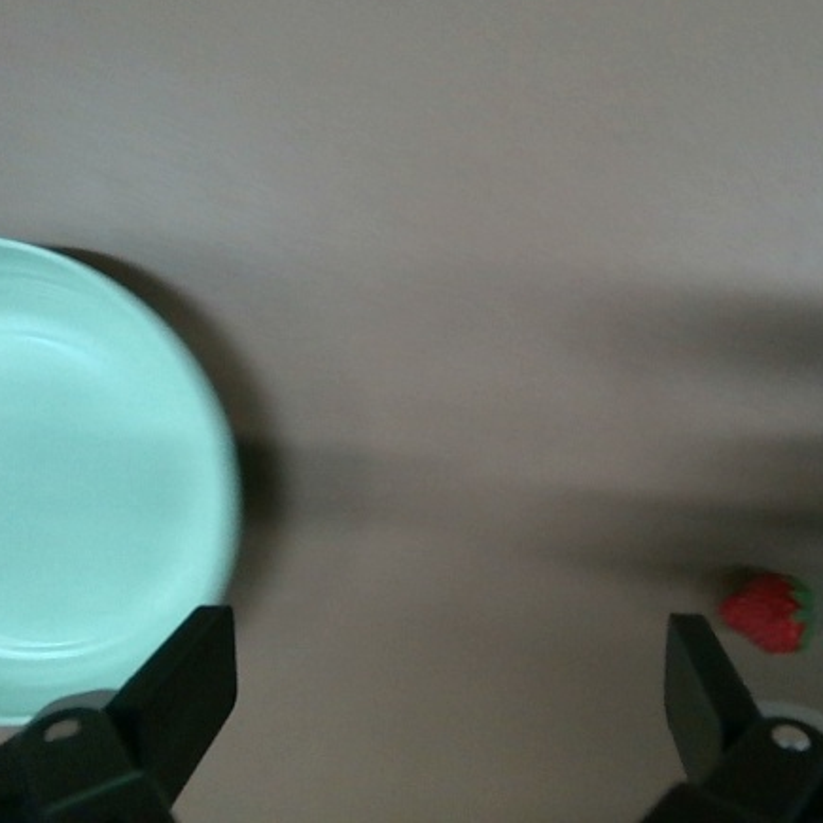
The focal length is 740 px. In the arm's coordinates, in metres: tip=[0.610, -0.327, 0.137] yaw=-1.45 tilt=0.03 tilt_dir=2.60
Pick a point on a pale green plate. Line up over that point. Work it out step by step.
Pale green plate: pixel (65, 492)
Where the gripper would land: (479, 489)
Error right in the picture ≈ -0.174 m
Error up in the picture ≈ 0.003 m
Picture right, in the arm's axes = (cos(yaw), sin(yaw)) = (cos(-1.45), sin(-1.45)) = (0.121, -0.993)
Picture up, in the arm's axes = (-sin(yaw), cos(yaw)) = (0.993, 0.121)
Move = error right × picture right + error up × picture up = -0.174 × (0.121, -0.993) + 0.003 × (0.993, 0.121) = (-0.018, 0.173) m
Goal = tip + move = (0.610, -0.327) + (-0.018, 0.173) = (0.592, -0.154) m
Distance to move = √((-0.018)² + 0.173²) = 0.174 m
Lined up before moving (within 0.02 m)? 0.174 ≥ 0.02, so no
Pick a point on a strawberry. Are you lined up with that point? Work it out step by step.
Strawberry: pixel (770, 606)
Where the gripper would land: (479, 489)
Error right in the picture ≈ 0.114 m
Error up in the picture ≈ -0.042 m
Picture right, in the arm's axes = (cos(yaw), sin(yaw)) = (cos(-1.45), sin(-1.45)) = (0.121, -0.993)
Picture up, in the arm's axes = (-sin(yaw), cos(yaw)) = (0.993, 0.121)
Move = error right × picture right + error up × picture up = 0.114 × (0.121, -0.993) + (-0.042) × (0.993, 0.121) = (-0.028, -0.118) m
Goal = tip + move = (0.610, -0.327) + (-0.028, -0.118) = (0.582, -0.445) m
Distance to move = √((-0.028)² + (-0.118)²) = 0.121 m
Lined up (within 0.02 m)? 0.121 ≥ 0.02, so no
